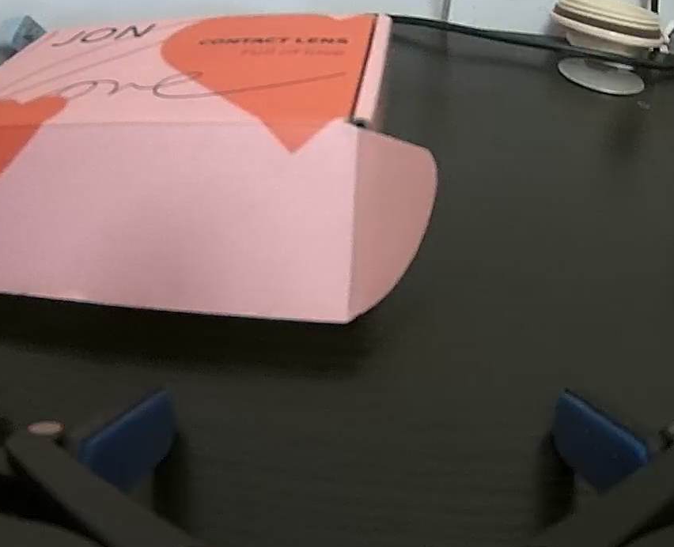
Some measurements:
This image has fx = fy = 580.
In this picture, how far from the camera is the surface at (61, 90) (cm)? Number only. 19.0
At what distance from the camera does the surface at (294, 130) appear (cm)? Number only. 16.0
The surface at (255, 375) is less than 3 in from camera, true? Nope
